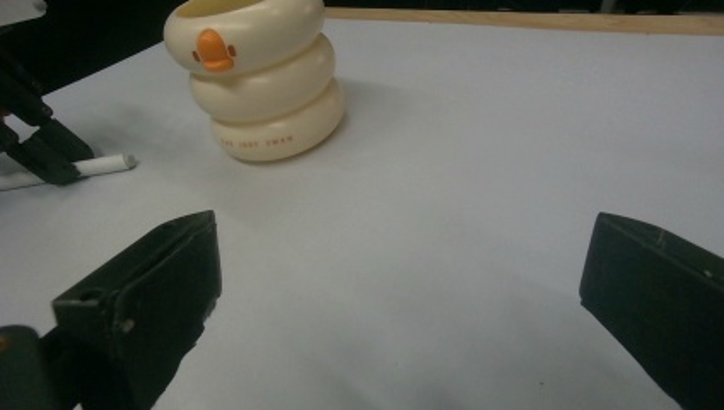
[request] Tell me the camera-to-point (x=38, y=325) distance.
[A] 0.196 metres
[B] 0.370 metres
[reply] A
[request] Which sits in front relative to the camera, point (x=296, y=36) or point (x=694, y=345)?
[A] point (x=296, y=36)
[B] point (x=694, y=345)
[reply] B
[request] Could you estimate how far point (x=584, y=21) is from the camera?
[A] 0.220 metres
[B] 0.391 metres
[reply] B
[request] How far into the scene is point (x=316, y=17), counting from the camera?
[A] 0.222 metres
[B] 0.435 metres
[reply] A
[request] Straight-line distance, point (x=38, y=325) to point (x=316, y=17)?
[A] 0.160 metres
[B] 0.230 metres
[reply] B
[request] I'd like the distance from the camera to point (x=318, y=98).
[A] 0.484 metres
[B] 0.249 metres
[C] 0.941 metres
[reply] B
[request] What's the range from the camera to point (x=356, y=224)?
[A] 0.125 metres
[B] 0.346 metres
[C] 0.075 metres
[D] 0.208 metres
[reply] D
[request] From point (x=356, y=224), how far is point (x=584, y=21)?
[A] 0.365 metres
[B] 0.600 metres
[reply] A
